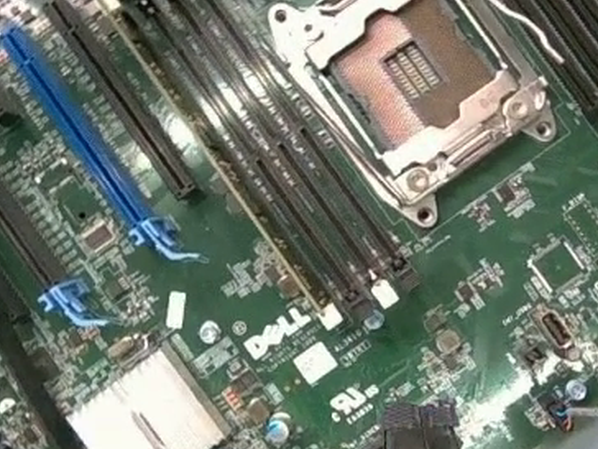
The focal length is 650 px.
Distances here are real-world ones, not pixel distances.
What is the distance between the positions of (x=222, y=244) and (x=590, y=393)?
0.151 m

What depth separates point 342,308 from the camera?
24.2 centimetres

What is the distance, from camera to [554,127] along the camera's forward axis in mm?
236

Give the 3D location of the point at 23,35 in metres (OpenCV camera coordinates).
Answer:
(-0.103, -0.071, 0.259)

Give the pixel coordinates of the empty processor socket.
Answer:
(408, 74)

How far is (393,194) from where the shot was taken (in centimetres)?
24.0

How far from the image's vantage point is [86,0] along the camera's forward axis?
0.261 m

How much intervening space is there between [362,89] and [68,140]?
115 mm

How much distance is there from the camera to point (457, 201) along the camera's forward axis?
24.2 cm

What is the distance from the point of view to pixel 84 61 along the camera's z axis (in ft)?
0.826

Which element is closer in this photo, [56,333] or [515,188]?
[515,188]

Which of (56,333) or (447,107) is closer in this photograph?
(447,107)

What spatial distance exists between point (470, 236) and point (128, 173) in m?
0.133

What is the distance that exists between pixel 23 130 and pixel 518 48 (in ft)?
0.634

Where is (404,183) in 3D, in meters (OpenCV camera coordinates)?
(0.040, -0.015, 0.239)

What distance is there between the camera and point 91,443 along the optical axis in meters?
0.246

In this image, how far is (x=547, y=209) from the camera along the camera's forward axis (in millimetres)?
237
